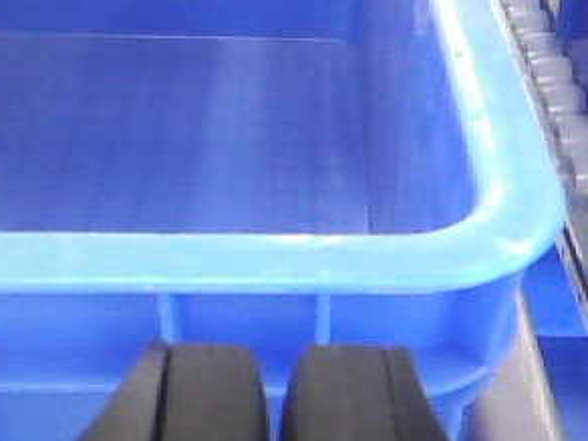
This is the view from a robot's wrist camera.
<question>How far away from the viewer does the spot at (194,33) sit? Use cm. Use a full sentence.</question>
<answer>From the viewpoint of this photo, the spot at (194,33) is 56.0 cm away.</answer>
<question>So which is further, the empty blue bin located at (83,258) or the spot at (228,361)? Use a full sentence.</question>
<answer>Depth comparison of the empty blue bin located at (83,258) and the spot at (228,361): the farther is the empty blue bin located at (83,258).</answer>
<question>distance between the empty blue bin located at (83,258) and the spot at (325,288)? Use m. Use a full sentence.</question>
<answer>The actual distance between the empty blue bin located at (83,258) and the spot at (325,288) is close to 0.038 m.</answer>
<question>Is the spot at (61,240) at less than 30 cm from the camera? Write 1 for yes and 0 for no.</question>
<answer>1</answer>
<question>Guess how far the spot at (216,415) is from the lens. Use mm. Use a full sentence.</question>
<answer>In this image, the depth of the spot at (216,415) is roughly 106 mm.</answer>
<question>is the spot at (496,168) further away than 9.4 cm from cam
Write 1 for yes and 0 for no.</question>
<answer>1</answer>
